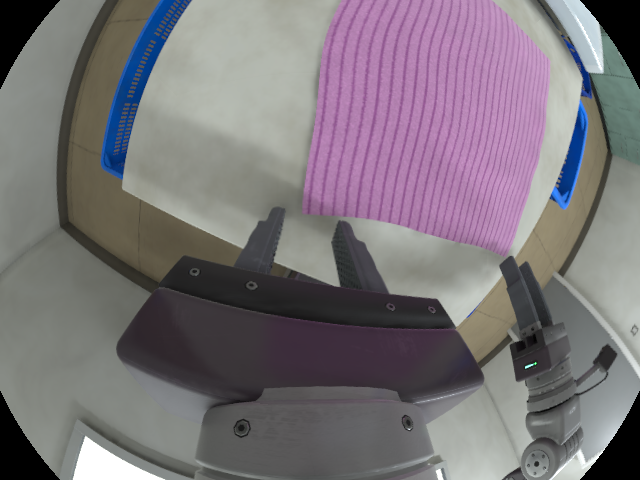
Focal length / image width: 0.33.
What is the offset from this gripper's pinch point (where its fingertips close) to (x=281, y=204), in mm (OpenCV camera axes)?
(-26, -20, 4)

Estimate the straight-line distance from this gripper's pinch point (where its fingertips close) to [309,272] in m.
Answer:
0.061

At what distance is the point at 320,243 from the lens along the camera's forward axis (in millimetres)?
210

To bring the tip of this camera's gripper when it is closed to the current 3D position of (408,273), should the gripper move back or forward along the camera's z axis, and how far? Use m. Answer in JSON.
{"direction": "forward", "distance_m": 0.048}

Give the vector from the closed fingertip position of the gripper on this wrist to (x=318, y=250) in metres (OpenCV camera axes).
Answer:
(0.008, 0.022, 0.028)

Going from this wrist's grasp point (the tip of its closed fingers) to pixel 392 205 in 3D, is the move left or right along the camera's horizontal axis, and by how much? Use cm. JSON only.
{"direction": "right", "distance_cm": 7.8}

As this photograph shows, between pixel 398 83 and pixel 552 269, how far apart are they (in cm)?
270.8

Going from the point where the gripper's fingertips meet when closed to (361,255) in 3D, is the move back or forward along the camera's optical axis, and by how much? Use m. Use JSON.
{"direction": "back", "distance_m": 0.055}

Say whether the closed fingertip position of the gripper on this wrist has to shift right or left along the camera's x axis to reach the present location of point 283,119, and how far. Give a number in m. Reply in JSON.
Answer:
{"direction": "left", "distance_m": 0.021}

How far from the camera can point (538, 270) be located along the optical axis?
1.241 m

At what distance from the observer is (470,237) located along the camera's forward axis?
21.4 cm

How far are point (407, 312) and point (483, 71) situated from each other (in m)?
0.253

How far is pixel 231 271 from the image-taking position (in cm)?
7.0

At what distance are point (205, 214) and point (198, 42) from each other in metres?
0.173

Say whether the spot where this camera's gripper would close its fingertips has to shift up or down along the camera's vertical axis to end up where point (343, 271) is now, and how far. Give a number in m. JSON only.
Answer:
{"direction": "down", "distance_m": 0.032}

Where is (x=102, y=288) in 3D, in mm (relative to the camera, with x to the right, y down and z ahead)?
(-1269, 283, 754)

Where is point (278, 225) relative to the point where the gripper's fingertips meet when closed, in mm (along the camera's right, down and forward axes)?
(-19, 2, -43)

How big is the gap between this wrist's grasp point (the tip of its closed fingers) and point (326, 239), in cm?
3.0

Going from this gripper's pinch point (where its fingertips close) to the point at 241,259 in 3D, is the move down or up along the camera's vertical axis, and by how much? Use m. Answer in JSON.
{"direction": "down", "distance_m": 0.021}

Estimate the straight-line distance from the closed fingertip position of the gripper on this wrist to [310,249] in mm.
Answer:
34
